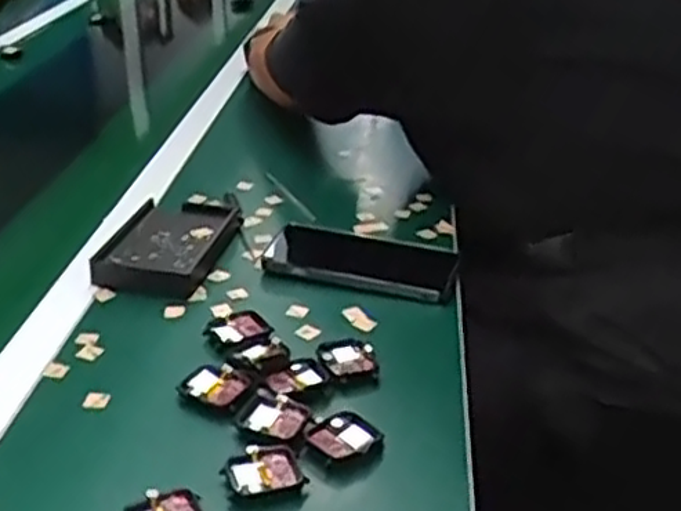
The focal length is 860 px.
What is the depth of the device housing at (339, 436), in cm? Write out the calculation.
Edges: (304, 435), (383, 438)
Real span ≈ 5.0 cm
Apparent span = sqrt((383 - 304)^2 + (438 - 435)^2) = 79 px
Distance = focal length * real span / apparent span = 860 * 5.0 / 79 = 54.4 cm
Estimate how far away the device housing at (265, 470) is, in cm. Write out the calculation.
Edges: (224, 475), (298, 464)
Real span ≈ 4.4 cm
Apparent span = sqrt((298 - 224)^2 + (475 - 464)^2) = 75 px
Distance = focal length * real span / apparent span = 860 * 4.4 / 75 = 50.5 cm
